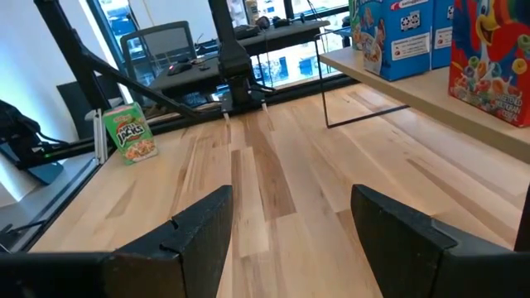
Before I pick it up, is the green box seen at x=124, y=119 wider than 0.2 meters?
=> No
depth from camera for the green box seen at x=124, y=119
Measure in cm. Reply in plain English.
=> From the viewpoint of this photo, the green box seen at x=124, y=119 is 56.7 centimeters away.
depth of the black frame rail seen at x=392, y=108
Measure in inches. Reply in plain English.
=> The black frame rail seen at x=392, y=108 lies at roughly 22.2 inches from the camera.
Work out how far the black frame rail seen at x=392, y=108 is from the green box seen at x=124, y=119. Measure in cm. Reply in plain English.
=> Measured point to point, the black frame rail seen at x=392, y=108 and the green box seen at x=124, y=119 are 56.8 centimeters apart.
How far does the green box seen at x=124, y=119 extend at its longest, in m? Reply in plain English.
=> Lengthwise, the green box seen at x=124, y=119 comes in at around 0.127 meters.
